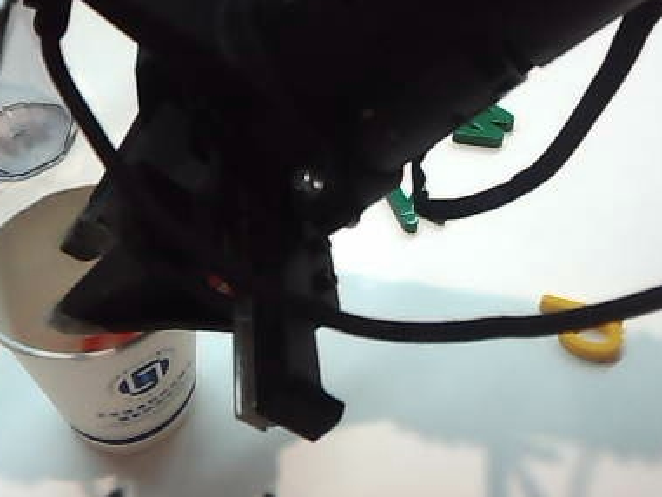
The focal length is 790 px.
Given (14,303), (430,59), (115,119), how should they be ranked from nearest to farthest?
(430,59) < (14,303) < (115,119)

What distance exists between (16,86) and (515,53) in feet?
0.876

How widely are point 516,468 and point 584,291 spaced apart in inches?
3.46

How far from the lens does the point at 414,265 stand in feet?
1.169

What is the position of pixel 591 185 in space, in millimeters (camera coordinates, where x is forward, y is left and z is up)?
(384, -122, 30)

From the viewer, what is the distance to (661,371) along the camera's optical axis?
0.322m

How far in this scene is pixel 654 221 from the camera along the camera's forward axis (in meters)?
0.369

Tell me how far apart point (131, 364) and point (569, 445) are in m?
0.164

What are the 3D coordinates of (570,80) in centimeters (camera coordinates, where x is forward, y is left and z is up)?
(43.1, -12.8, 9.0)

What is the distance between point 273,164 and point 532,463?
0.175 m

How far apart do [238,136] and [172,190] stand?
2.0 centimetres

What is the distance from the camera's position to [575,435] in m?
0.305

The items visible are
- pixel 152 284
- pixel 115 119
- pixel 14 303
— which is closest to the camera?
pixel 152 284

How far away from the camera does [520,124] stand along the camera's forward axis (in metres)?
0.411

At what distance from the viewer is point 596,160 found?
394 mm

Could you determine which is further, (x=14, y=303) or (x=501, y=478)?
(x=501, y=478)

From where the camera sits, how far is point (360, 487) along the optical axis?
0.961 feet

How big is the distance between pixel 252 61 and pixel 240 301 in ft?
0.171

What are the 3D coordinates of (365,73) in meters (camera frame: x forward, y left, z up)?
(0.169, -0.007, 0.038)

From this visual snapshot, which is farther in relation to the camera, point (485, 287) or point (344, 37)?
point (485, 287)

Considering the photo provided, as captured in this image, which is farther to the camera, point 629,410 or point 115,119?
point 115,119

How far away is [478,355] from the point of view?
32.7 cm

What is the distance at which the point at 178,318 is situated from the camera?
218 mm
